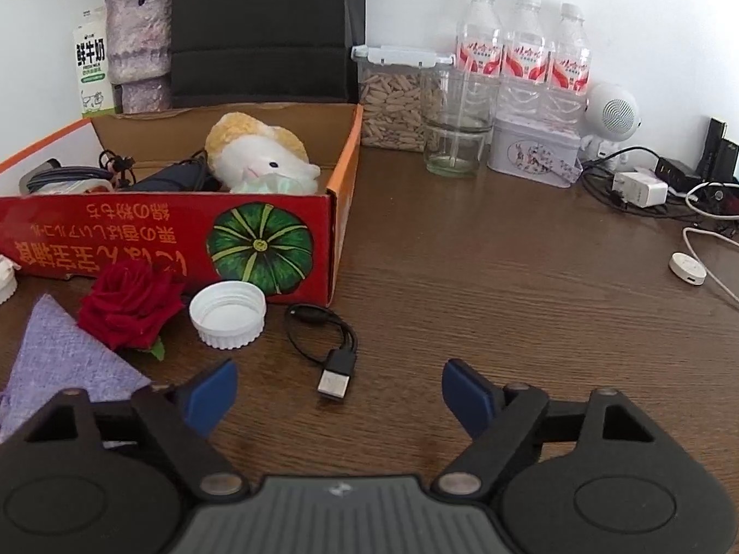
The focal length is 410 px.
- Suppose the plush toy got nudged directly away from the purple pouch. Would it move to the left or right in the image?
- right
- Counting items across the picture from one side, which side, right or left, should you count from for the plush toy to be counted after the purple pouch?
- left
- If you scatter-plot the objects' pixel coordinates on matplotlib's default y-up axes without inverting them, which of the white cap at (x=229, y=314) or the plush toy is plotted higher?
- the white cap
